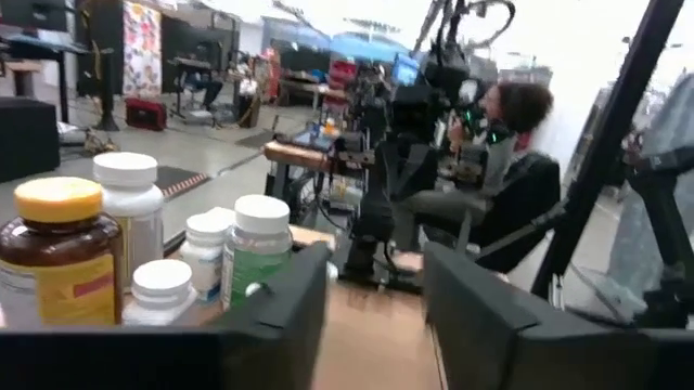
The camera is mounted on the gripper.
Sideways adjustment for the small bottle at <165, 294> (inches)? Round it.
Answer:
Left 6 inches
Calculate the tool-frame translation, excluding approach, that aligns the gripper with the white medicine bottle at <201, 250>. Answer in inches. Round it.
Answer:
Left 6 inches, down 4 inches
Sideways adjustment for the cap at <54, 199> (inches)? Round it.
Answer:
Left 8 inches
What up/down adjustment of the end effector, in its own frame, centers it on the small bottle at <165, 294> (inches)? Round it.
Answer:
Down 4 inches
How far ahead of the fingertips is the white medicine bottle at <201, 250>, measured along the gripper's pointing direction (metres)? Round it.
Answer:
0.20 metres
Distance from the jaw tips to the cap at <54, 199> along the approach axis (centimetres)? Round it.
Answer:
12 centimetres
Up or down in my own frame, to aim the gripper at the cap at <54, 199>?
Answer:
Down
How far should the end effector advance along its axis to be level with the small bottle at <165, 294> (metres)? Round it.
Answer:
0.11 metres
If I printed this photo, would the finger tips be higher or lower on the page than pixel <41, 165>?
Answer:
Lower
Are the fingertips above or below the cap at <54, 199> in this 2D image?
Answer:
Below
